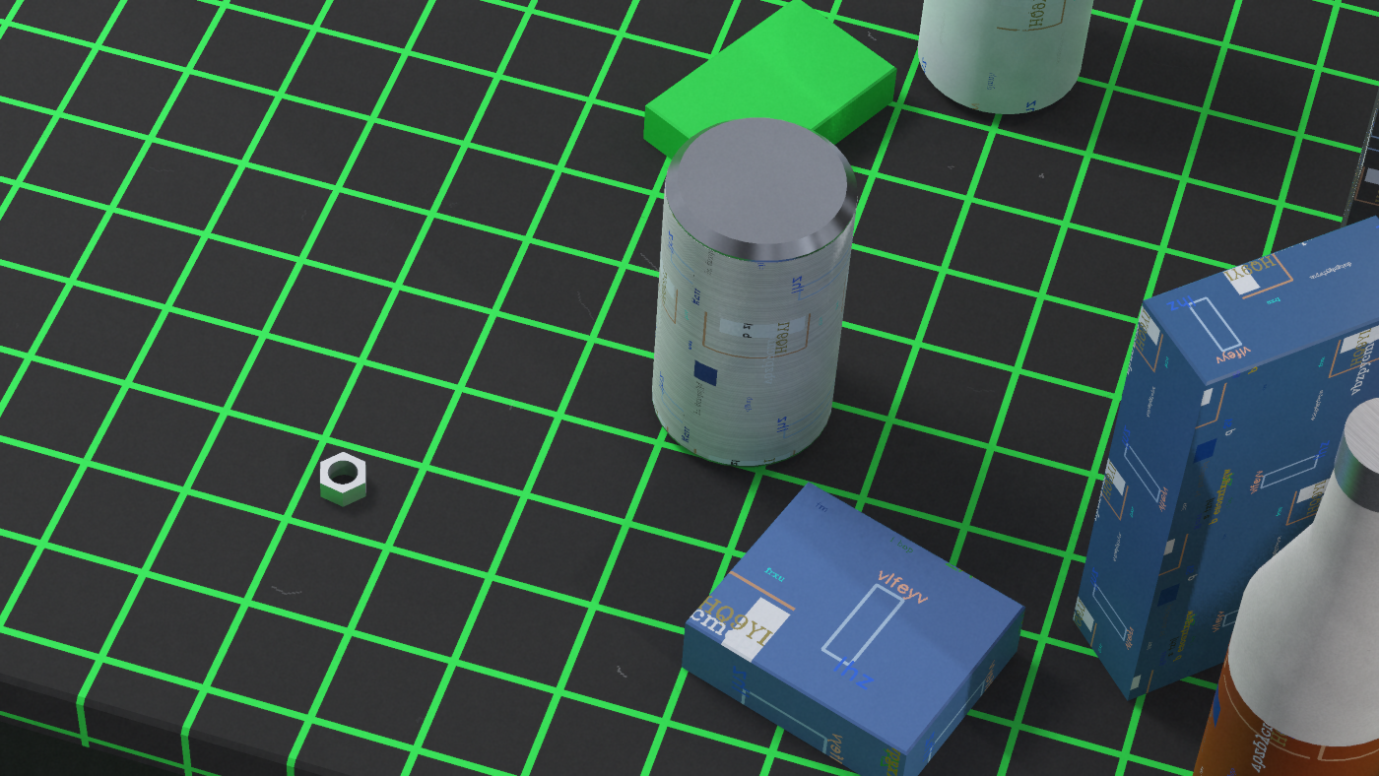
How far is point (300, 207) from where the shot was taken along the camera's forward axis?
141.2 cm

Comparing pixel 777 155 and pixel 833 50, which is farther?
pixel 833 50

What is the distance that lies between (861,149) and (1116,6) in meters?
0.134

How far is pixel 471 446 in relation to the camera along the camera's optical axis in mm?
1344

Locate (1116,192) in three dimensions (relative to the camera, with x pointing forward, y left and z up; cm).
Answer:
(143.6, -16.5, 7.6)

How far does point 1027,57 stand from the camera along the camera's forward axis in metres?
1.427

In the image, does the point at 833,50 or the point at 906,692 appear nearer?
the point at 906,692

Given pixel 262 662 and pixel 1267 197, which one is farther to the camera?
pixel 1267 197

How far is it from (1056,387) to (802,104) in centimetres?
15.3

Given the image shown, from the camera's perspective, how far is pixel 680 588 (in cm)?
130.8

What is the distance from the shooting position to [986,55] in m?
1.428

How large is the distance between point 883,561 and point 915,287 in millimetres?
153

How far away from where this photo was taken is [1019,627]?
1284 mm

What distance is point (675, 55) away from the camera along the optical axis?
4.826 feet

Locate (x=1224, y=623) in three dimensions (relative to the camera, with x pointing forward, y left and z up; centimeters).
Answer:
(127.7, -18.4, -8.1)

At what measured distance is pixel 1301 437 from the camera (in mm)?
1204

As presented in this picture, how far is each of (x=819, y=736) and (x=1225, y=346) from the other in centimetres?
20.7
